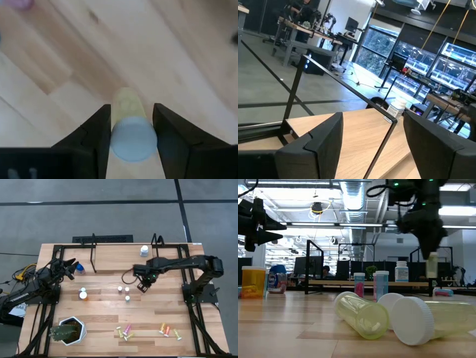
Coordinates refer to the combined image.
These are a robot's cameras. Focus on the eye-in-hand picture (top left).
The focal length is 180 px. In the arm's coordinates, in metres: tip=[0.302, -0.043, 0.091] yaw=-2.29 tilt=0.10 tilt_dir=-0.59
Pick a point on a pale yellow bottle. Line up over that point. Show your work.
Pale yellow bottle: at (127, 125)
Going straight down, the gripper lands at: (131, 111)
Offset right in the picture ~ -0.004 m
Offset up in the picture ~ 0.002 m
Picture right, in the arm's axes = (cos(yaw), sin(yaw)) = (cos(-2.29), sin(-2.29)) = (-0.659, -0.752)
Picture up, in the arm's axes = (-sin(yaw), cos(yaw)) = (0.752, -0.659)
Move = offset right * picture right + offset up * picture up = -0.004 * (-0.659, -0.752) + 0.002 * (0.752, -0.659) = (0.004, 0.002) m
Target = tip + move = (0.302, -0.043) + (0.004, 0.002) = (0.306, -0.041) m
Distance to move = sqrt(0.004**2 + 0.002**2) = 0.004 m
Already lined up (within 0.02 m)? 0.004 < 0.02, so yes
